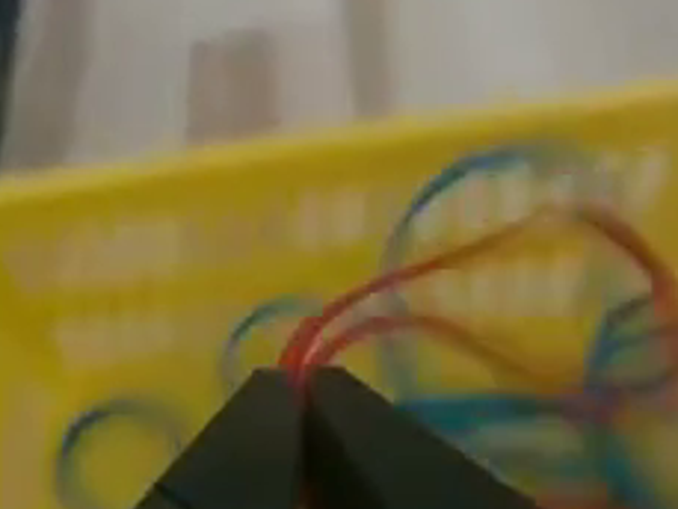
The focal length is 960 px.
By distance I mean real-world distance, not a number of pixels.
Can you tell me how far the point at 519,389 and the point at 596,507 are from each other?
0.026 m

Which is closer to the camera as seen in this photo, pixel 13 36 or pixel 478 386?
pixel 478 386

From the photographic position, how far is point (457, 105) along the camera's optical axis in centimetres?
23.4

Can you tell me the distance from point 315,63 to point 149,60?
4.7cm

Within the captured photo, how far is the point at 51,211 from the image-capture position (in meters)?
0.167

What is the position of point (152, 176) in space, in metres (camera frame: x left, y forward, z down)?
(0.032, 0.162, -0.013)

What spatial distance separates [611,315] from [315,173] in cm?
6.3

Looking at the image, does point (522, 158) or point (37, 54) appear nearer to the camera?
point (522, 158)

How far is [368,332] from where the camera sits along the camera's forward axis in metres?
0.185

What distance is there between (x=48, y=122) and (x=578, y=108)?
0.153m

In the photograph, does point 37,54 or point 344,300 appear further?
point 37,54

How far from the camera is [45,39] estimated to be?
0.274m

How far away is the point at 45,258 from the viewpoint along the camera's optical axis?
176 millimetres

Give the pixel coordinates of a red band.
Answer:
(501,279)

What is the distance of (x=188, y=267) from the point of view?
17.9cm

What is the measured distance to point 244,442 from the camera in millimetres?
84

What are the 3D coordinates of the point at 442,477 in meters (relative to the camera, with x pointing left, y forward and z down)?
(-0.008, 0.079, 0.018)

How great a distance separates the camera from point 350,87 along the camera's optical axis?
0.243 meters
